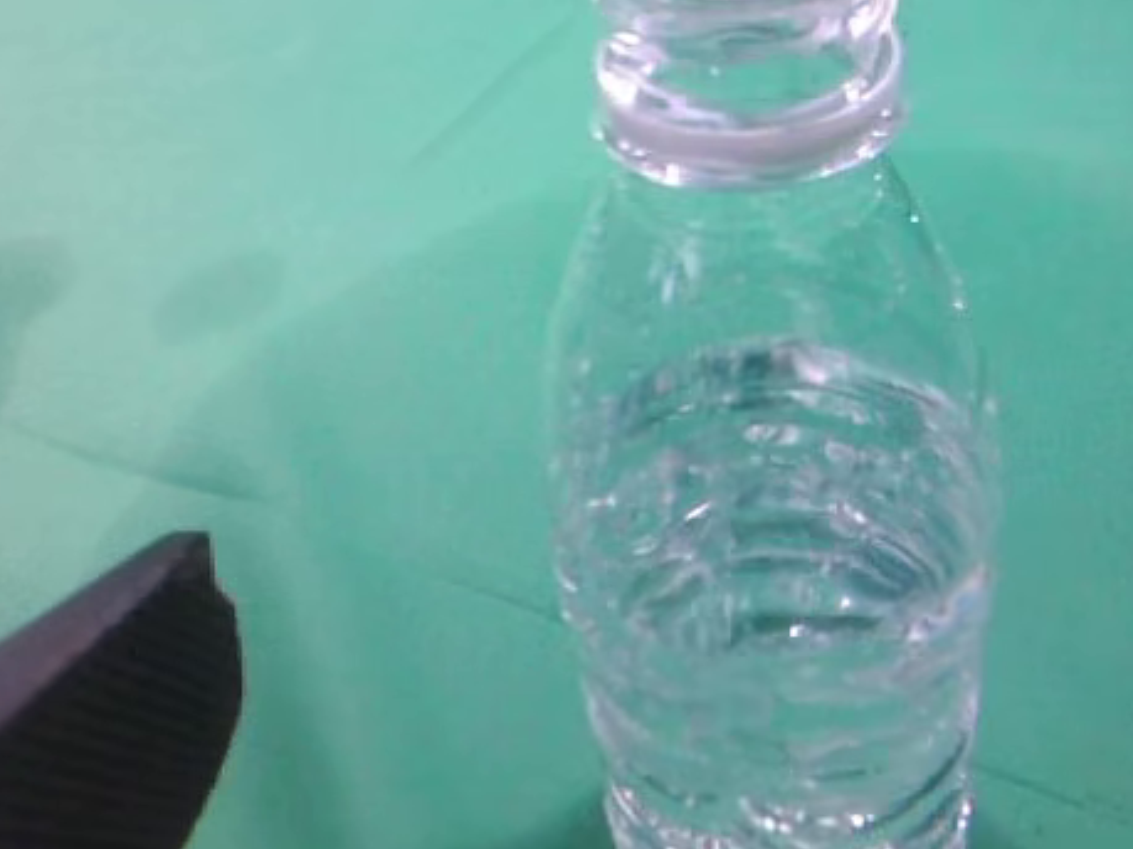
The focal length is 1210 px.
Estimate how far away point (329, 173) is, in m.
0.42
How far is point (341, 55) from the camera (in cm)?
49.3
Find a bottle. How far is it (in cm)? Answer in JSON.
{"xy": [776, 225], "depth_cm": 37.1}
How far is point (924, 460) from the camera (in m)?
0.29
